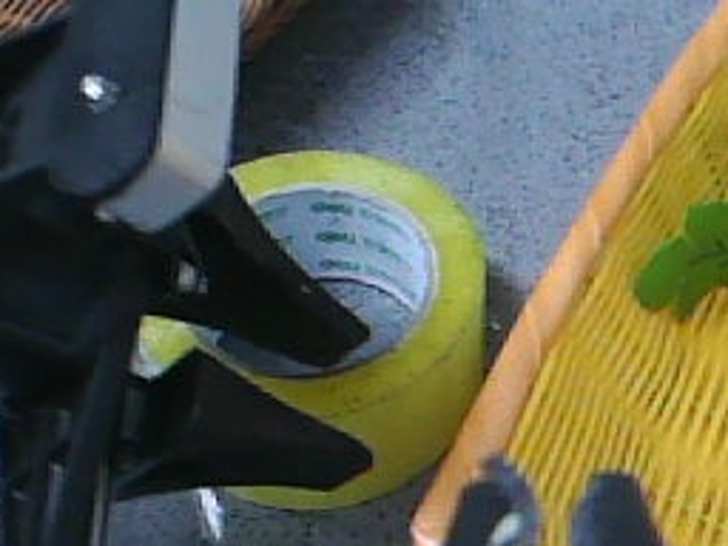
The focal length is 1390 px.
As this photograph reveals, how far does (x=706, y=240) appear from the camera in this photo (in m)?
0.441

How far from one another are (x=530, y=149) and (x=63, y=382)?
0.861 ft

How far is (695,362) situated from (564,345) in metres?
0.069

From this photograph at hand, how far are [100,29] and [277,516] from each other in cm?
19.5

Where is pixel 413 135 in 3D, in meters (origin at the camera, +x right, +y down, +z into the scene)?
(0.019, -0.054, 0.548)

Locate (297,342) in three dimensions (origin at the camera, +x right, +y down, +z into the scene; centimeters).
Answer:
(-1.9, 2.0, 40.2)

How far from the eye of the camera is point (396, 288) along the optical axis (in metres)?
0.489

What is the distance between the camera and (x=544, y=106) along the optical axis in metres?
0.554

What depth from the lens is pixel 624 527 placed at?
9.9 cm

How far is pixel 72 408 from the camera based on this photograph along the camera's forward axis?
0.320 metres

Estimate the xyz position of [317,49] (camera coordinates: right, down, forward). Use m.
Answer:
(-0.020, -0.093, 0.584)

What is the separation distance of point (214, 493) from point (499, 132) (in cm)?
18.6

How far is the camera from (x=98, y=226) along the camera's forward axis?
12.36 inches

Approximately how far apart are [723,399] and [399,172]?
13.1 cm

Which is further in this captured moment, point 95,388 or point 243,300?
point 243,300

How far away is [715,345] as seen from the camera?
455mm

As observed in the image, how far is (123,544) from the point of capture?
44.1 cm

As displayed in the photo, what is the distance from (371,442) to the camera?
41.8cm

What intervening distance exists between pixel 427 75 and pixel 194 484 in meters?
0.257
